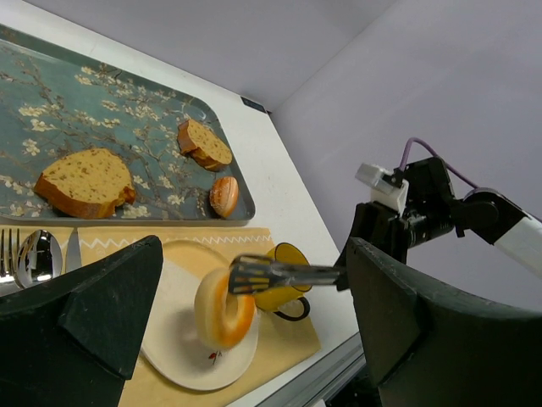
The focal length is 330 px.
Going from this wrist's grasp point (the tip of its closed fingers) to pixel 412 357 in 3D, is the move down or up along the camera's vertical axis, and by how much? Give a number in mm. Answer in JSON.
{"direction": "down", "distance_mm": 21}

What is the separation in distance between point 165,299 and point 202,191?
0.747ft

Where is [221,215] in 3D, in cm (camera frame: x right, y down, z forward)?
(-7.4, 1.5, 57.3)

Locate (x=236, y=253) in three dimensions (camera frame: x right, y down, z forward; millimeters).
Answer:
(-48, 82, 579)

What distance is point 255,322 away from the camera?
0.508 m

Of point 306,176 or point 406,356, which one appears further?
point 306,176

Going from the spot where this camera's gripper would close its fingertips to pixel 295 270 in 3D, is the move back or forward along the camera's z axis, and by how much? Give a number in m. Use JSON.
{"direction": "forward", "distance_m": 0.280}

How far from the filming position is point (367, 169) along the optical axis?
44.9 cm

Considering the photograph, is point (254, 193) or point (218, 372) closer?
point (218, 372)

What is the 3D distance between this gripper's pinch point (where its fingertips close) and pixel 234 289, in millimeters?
251

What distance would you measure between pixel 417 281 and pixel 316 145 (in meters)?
0.929

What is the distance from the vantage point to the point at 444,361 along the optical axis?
0.225 feet

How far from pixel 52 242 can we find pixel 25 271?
38 millimetres

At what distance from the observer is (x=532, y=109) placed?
688 millimetres

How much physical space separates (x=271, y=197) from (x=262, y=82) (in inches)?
14.61

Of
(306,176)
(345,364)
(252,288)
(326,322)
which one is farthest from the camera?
(306,176)

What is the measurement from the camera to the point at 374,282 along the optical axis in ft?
0.363

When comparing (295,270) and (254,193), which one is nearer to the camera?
(295,270)

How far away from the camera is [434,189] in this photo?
1.552ft

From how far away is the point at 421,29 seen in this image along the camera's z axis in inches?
32.50

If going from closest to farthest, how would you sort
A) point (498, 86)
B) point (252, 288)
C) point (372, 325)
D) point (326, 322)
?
1. point (372, 325)
2. point (252, 288)
3. point (326, 322)
4. point (498, 86)

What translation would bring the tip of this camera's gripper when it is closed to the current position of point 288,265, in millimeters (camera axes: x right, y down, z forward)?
(36, 59, 278)

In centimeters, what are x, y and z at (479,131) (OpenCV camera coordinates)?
(48.7, -16.9, 74.4)

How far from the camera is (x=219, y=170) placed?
66.8 centimetres

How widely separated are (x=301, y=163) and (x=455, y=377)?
96.8 centimetres

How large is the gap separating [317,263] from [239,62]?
537 millimetres

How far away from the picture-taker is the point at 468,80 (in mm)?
760
